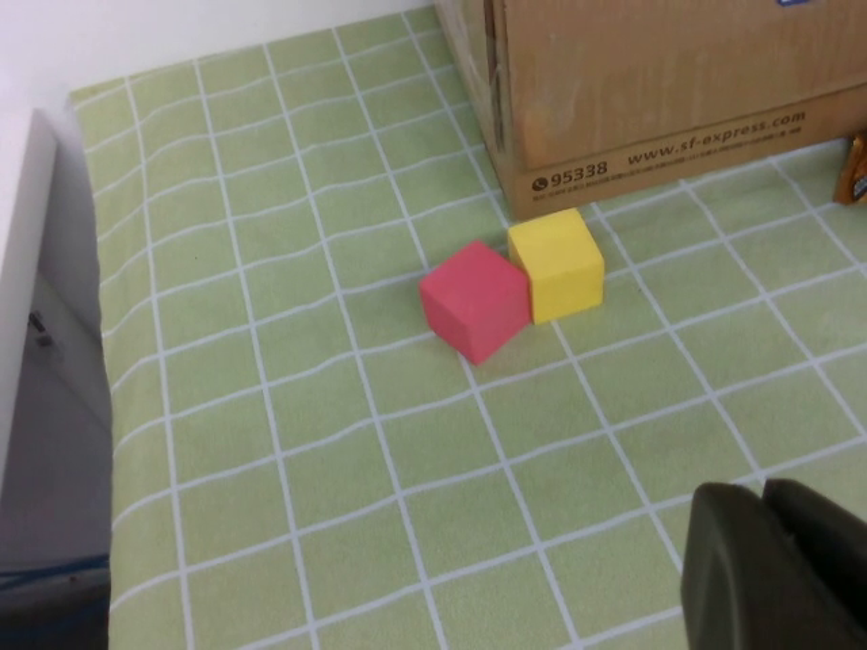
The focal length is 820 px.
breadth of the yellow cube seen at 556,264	0.038 m
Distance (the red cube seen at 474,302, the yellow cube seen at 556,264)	0.045 m
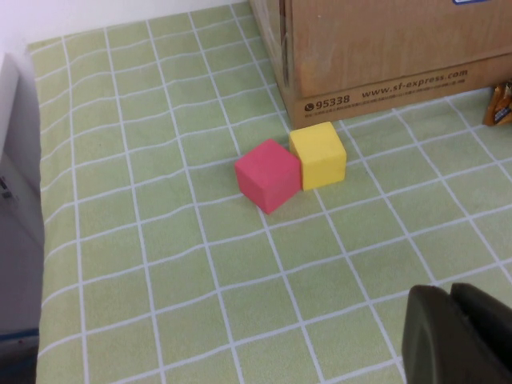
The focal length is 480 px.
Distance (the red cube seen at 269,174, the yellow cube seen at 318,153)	0.045 m
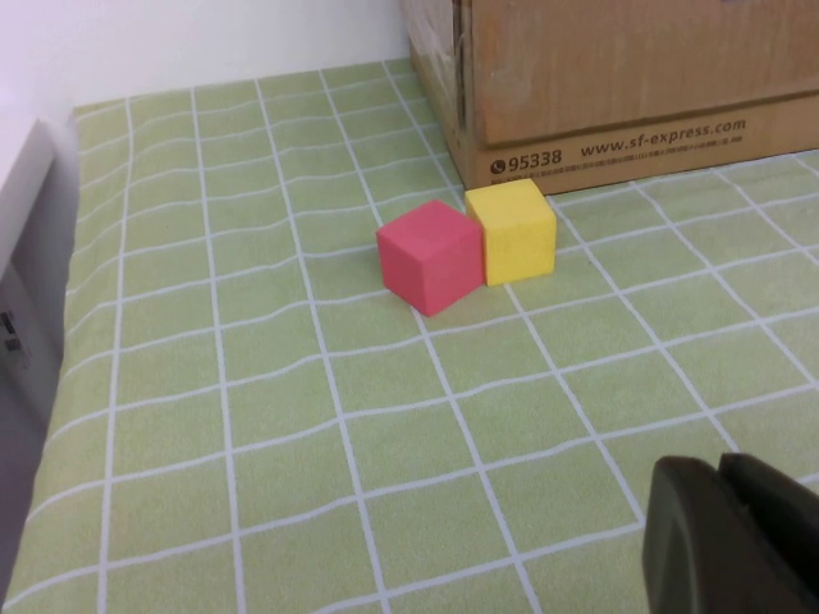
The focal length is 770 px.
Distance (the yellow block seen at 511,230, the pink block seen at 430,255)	0.046 m
